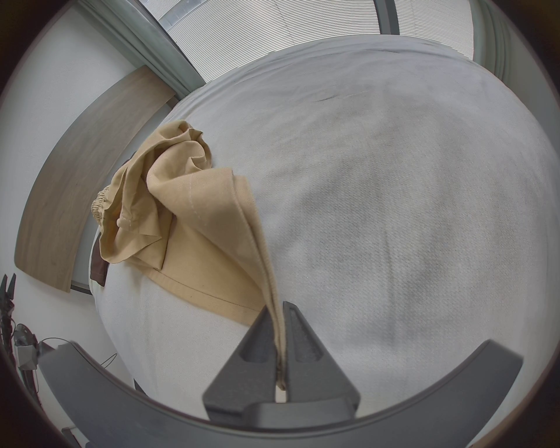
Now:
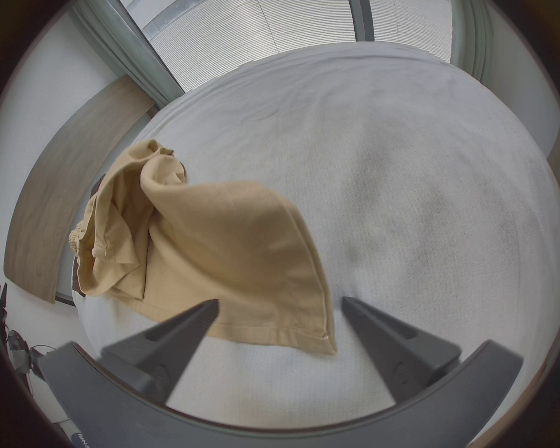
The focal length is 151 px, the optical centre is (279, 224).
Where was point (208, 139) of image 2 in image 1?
[259, 118]
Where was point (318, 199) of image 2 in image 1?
[414, 185]
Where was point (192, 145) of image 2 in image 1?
[237, 124]
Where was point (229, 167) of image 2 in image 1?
[298, 145]
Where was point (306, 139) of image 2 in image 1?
[384, 125]
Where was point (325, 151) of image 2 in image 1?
[407, 139]
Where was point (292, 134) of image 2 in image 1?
[366, 118]
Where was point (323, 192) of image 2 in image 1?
[417, 178]
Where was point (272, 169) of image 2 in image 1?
[356, 150]
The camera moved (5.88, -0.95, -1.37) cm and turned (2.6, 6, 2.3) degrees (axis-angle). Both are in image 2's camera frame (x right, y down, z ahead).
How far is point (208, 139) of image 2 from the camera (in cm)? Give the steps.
In image 1: (259, 118)
Lens distortion: too large to triangulate
Depth ≈ 21.6 cm
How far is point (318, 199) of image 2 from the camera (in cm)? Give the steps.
In image 1: (414, 185)
Lens distortion: too large to triangulate
Depth ≈ 11.0 cm
